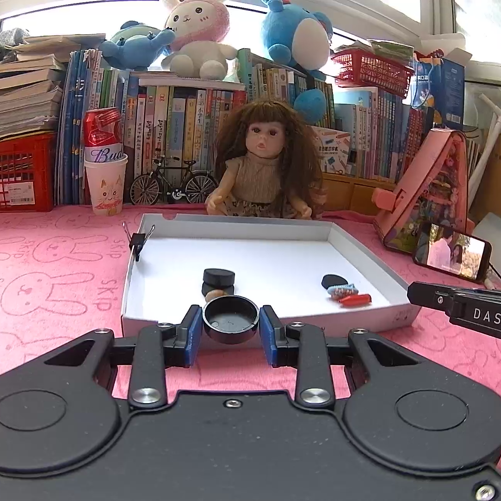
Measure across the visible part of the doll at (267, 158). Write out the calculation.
True size ~ 18.3 cm
Opposite edges: (216, 156), (319, 160)
Apparent size = sqrt((319 - 216)**2 + (160 - 156)**2) = 103 px
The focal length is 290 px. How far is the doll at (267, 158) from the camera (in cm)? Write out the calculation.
Depth = focal length * true size / apparent size = 290 * 18.3 / 103 = 51.5 cm
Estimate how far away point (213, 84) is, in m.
0.497
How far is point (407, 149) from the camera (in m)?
0.652
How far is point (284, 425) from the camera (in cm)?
5.1
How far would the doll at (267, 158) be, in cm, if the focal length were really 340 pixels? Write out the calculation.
Depth = focal length * true size / apparent size = 340 * 18.3 / 103 = 60.4 cm
